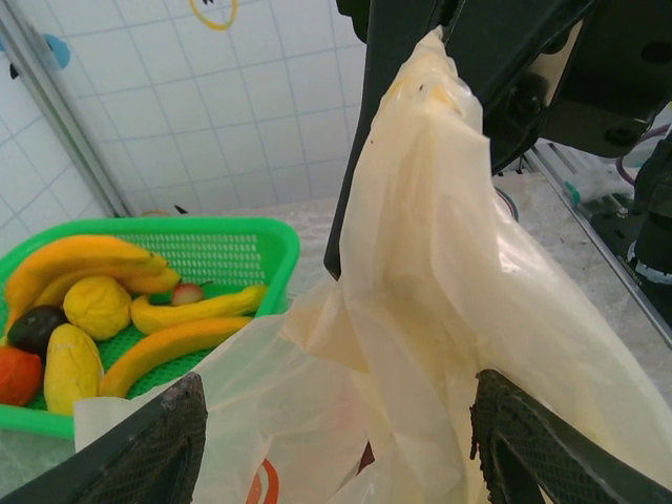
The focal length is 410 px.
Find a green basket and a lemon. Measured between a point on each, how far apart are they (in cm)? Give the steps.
Green basket: at (234, 252), depth ≈ 48.8 cm
Lemon: at (97, 303), depth ≈ 45.9 cm
Difference in the image plane ≈ 16.0 cm
Depth difference = 48.8 − 45.9 = 2.9 cm
Total distance = √(difference in the image plane² + depth difference²) = √(16.0² + 2.9²) = 16.3 cm
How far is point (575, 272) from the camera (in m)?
0.459
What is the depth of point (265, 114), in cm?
66.4
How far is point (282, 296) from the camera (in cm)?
38.9
